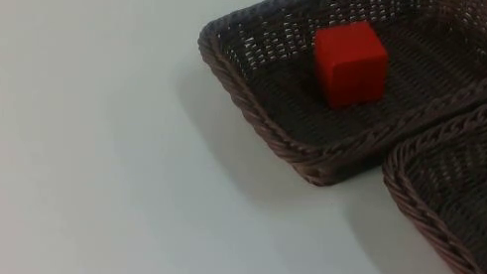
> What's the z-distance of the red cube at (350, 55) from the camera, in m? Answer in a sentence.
In camera coordinates, the red cube at (350, 55) has a depth of 0.506 meters.
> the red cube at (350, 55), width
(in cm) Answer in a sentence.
The real width of the red cube at (350, 55) is roughly 6.2 centimeters.
